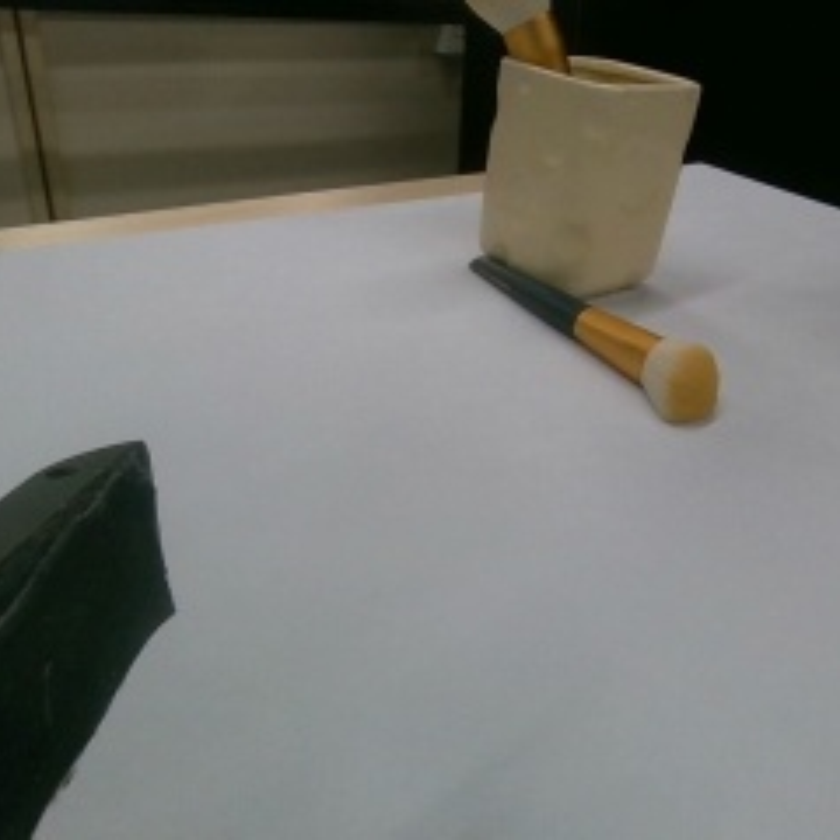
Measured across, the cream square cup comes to 9.6cm.
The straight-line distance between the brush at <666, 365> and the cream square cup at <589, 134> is 12.1cm.
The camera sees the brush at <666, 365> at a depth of 31.1cm.
